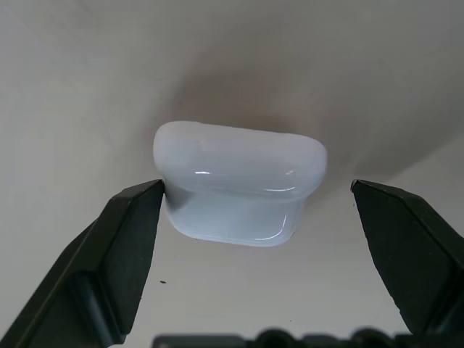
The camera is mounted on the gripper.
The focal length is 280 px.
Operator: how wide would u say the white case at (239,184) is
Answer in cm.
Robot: About 4.6 cm, judging by the image.
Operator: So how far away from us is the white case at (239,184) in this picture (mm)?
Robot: Its depth is about 83 mm.
